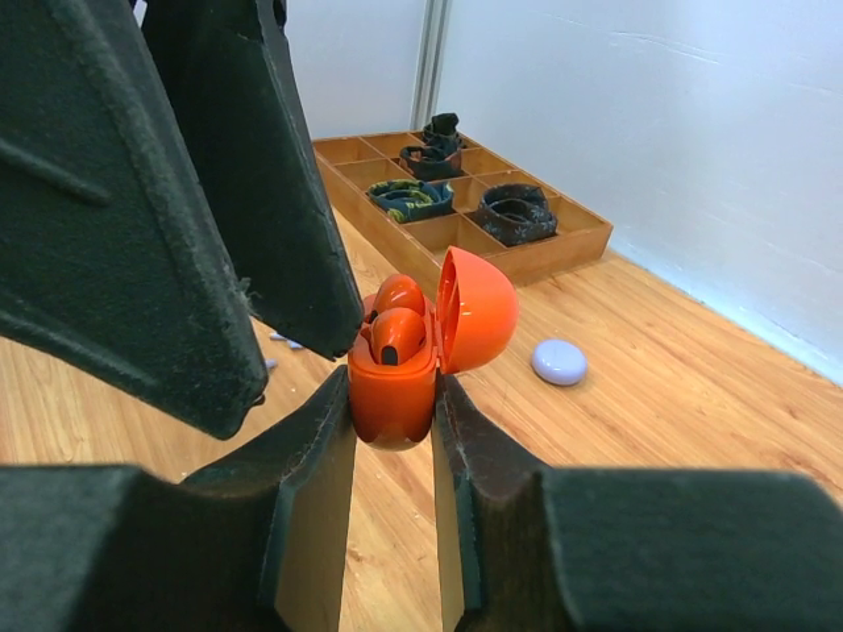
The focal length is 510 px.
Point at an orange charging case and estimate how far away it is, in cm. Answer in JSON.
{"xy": [469, 325], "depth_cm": 10.7}
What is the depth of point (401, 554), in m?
0.319
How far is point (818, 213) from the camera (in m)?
0.512
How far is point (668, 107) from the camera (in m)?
0.599
